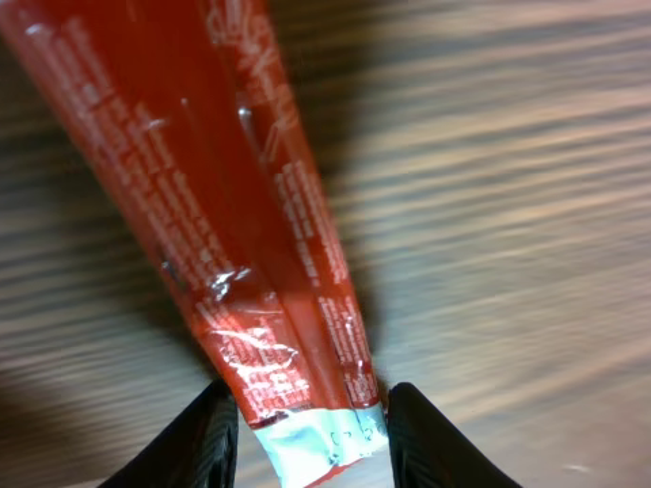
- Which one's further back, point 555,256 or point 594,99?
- Point 555,256 lies farther out.
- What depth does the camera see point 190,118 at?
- 5.9cm, roughly.
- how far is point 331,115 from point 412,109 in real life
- Close to 1.4cm.
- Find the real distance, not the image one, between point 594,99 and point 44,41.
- Just about 8.9cm.
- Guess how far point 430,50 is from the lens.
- It's 6.9cm away.
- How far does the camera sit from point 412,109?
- It's roughly 7.4cm from the lens.
